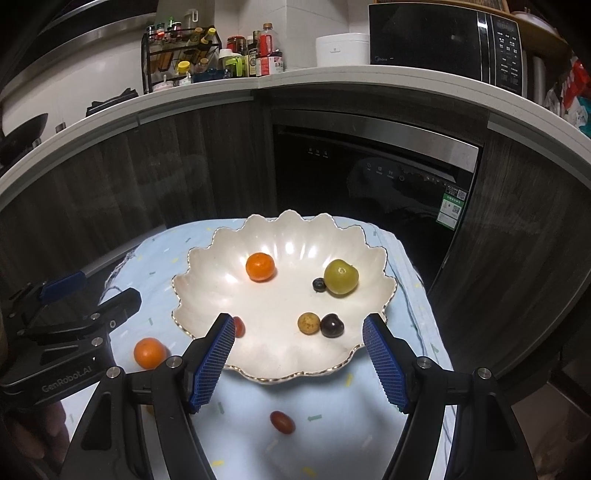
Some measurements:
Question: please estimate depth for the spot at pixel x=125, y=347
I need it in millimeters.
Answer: 247

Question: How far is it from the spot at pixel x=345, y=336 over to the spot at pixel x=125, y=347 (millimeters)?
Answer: 316

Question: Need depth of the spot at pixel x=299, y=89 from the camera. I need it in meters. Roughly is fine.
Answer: 0.49

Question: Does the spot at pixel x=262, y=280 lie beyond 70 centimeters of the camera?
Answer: no

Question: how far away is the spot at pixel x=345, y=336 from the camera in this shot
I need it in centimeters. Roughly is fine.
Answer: 26

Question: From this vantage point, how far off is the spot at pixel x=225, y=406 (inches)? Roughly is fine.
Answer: 8

